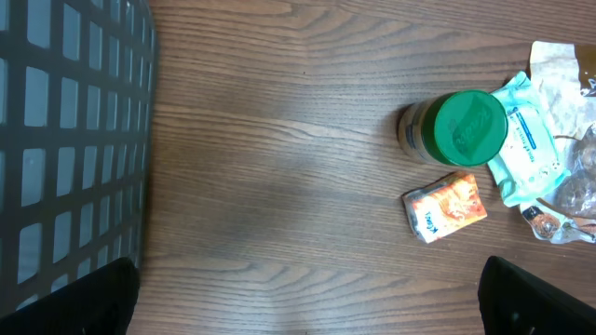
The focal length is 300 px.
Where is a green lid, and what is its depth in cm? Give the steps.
Position in the image: (464, 127)
Edge pixels: (465, 91), (465, 166)
Apparent size = 166 − 91 = 75 px
Actual size ≈ 5.9 cm
Distance from the camera = focal length × actual size / apparent size = 300 × 5.9 / 75 = 23.6 cm
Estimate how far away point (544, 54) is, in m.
0.337
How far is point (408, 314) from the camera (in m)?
0.355
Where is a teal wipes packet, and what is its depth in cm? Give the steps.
Position in the image: (528, 170)
Edge pixels: (498, 90), (540, 197)
Apparent size = √((540 − 498)² + (197 − 90)²) = 115 px
Actual size ≈ 12.4 cm
Distance from the camera = focal length × actual size / apparent size = 300 × 12.4 / 115 = 32.3 cm
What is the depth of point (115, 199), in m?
0.235
